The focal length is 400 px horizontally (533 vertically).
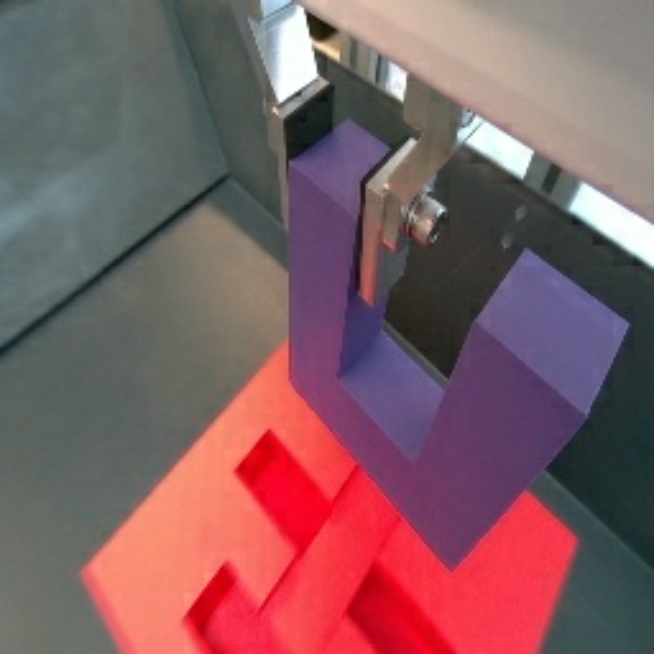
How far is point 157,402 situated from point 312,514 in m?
0.164

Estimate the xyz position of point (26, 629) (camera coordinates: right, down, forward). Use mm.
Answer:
(-208, 161, 281)

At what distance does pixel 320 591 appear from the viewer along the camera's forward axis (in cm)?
25.7

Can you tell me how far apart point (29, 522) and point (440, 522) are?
322mm

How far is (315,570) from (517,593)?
12.8cm

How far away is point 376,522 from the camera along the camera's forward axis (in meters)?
0.278

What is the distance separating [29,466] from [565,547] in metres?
0.415

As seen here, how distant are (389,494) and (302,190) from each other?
112mm

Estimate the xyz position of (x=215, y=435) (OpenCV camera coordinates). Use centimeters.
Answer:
(-7.7, 6.0, 29.4)

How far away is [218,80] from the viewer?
0.460 m

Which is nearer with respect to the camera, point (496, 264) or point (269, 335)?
point (496, 264)

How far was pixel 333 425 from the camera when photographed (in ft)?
0.653

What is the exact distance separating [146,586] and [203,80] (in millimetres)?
418

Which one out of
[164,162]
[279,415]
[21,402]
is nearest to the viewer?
[279,415]

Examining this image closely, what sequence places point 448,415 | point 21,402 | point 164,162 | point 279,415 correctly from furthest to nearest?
1. point 164,162
2. point 21,402
3. point 279,415
4. point 448,415

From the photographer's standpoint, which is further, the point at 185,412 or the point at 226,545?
the point at 185,412

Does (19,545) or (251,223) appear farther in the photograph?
(251,223)

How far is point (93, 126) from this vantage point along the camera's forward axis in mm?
423

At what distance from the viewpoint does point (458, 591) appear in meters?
0.250

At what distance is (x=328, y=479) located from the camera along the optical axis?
0.281 metres

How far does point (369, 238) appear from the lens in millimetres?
125

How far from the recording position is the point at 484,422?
119mm

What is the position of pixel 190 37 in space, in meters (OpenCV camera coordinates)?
(-0.153, -0.257, 0.467)
